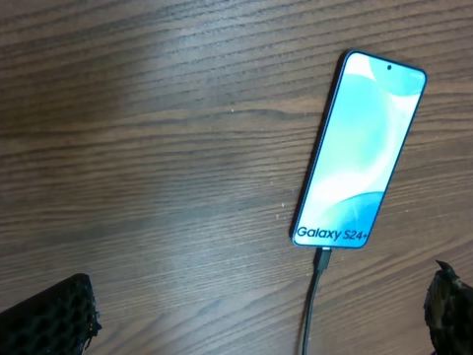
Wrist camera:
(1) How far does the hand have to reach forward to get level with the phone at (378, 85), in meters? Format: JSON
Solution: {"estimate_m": 0.172}
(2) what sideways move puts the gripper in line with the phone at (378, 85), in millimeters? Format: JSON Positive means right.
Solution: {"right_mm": 95}
